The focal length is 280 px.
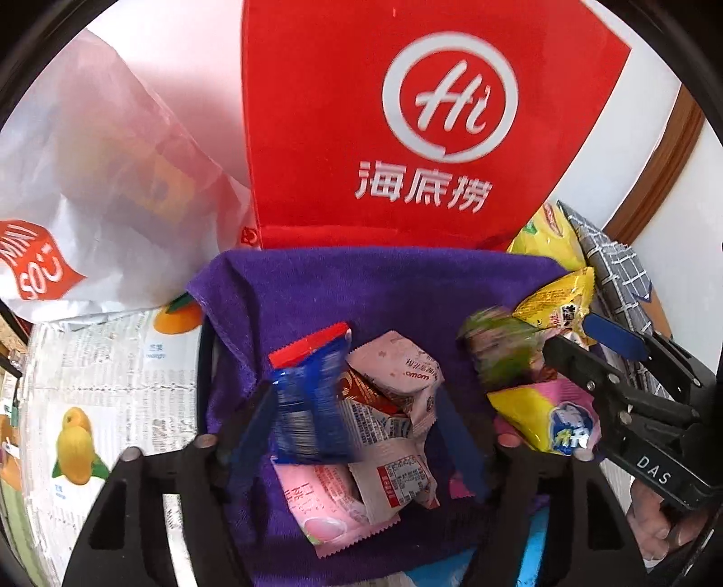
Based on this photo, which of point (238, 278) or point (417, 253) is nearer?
point (238, 278)

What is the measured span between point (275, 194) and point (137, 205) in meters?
0.087

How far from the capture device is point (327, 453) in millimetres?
125

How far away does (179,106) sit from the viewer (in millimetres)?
155

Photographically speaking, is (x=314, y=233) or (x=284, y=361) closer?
(x=284, y=361)

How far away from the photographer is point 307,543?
0.388 ft

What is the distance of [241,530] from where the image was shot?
0.339 ft

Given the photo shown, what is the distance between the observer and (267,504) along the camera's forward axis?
12.8cm

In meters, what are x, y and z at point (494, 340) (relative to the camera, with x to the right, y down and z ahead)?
(0.089, 0.017, 0.164)

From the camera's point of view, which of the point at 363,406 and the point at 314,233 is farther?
the point at 314,233

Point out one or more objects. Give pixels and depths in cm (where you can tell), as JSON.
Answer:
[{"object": "red paper bag", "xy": [406, 135], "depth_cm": 13.2}, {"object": "white plastic bag", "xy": [91, 180]}, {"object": "fruit-printed table cover", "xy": [113, 384]}, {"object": "purple cloth", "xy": [361, 289], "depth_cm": 21.5}]

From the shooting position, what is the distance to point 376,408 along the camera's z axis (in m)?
0.145

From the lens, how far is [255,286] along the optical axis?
7.57 inches

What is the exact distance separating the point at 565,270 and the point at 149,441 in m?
0.407

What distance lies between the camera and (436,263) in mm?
217

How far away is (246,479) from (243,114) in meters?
0.161

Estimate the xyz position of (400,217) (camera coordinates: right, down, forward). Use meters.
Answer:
(0.031, -0.068, 0.187)

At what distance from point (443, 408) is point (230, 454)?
0.254 ft
